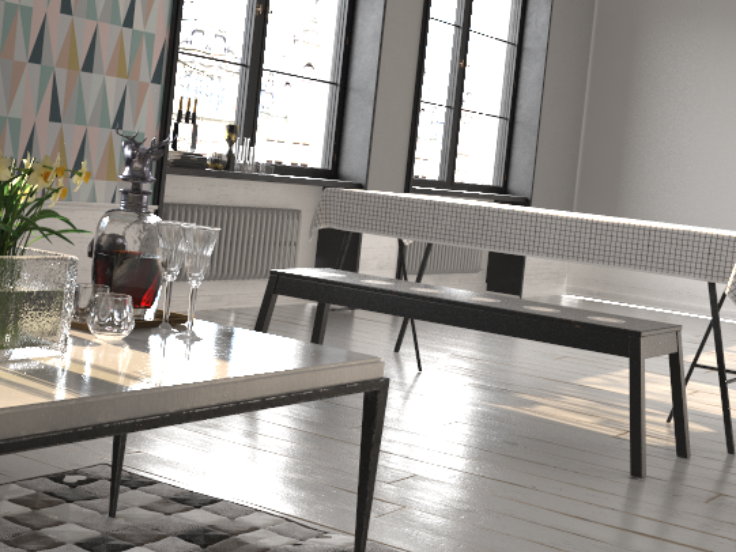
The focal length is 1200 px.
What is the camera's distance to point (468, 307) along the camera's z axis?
4.22m

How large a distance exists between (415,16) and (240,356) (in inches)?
228

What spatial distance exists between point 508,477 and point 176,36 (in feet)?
10.5

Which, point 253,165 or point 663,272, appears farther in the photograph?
point 253,165

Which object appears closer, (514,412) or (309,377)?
(309,377)

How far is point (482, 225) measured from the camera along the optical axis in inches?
190

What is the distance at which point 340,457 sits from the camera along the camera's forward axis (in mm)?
3727

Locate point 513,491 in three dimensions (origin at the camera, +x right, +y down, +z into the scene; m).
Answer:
(0.42, 0.62, 3.52)

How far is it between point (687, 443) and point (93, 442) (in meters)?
2.00

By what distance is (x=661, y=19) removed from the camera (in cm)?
967

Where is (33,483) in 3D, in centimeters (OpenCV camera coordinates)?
(-83, 51, 308)

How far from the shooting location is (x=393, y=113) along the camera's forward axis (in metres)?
7.69

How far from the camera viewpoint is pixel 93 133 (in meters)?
5.63

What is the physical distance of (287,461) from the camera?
362 centimetres

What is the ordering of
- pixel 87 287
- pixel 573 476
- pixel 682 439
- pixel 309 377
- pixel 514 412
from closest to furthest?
pixel 309 377, pixel 87 287, pixel 573 476, pixel 682 439, pixel 514 412

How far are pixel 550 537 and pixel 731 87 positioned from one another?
278 inches

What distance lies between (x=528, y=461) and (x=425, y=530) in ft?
3.09

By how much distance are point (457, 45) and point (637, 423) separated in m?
5.26

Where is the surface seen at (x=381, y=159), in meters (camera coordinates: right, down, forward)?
(0.09, -0.74, 7.64)

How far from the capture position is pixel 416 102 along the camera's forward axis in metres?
7.85

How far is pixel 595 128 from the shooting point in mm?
10024

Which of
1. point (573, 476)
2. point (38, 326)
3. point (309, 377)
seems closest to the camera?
point (38, 326)

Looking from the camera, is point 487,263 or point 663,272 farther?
point 487,263
